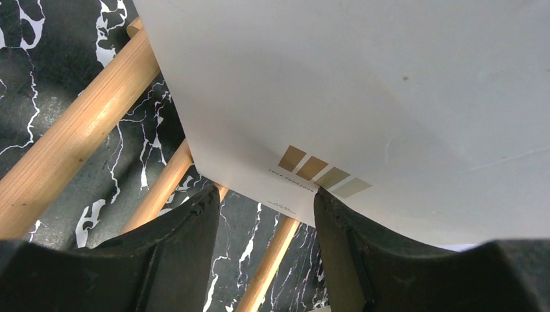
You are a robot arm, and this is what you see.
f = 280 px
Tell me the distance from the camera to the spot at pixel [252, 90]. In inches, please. 3.6
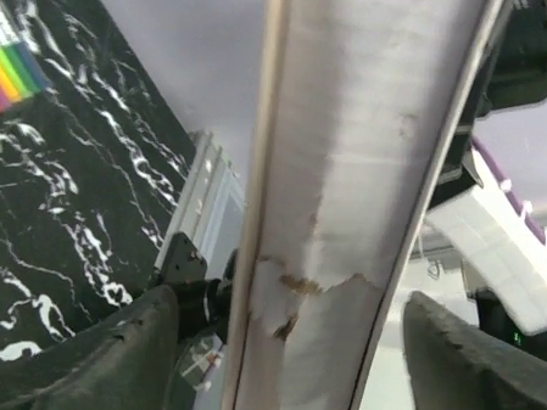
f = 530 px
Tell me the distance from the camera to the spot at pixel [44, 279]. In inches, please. 17.4
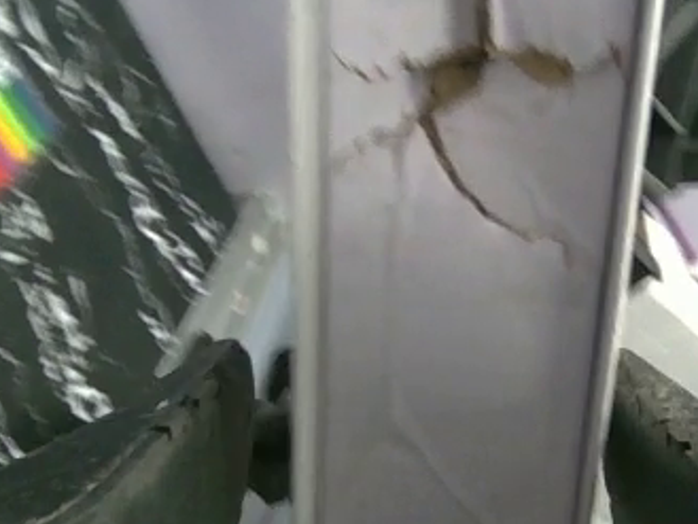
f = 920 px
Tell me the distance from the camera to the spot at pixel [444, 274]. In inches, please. 4.2
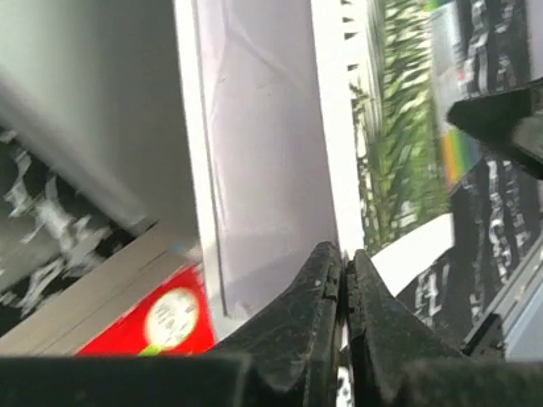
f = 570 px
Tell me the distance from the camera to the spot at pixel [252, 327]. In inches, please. 3.7
